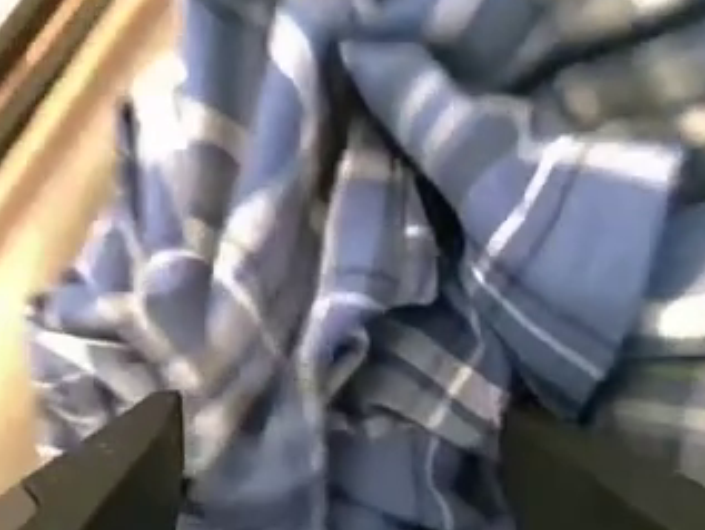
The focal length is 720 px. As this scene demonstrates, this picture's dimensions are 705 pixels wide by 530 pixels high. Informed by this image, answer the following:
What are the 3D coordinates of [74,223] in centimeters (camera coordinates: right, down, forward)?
(-6.9, -1.0, 17.2)

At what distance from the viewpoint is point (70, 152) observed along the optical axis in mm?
167

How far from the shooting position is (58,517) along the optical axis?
63 millimetres

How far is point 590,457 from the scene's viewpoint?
0.284 feet

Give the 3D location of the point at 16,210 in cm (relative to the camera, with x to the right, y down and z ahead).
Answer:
(-8.2, -1.3, 16.8)

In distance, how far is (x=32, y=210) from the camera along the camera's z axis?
0.169m

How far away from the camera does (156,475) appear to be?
0.085m

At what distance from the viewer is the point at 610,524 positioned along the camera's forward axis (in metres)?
0.079

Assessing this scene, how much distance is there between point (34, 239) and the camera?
0.171 meters

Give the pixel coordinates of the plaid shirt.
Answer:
[410,234]

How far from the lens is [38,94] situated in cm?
45.0
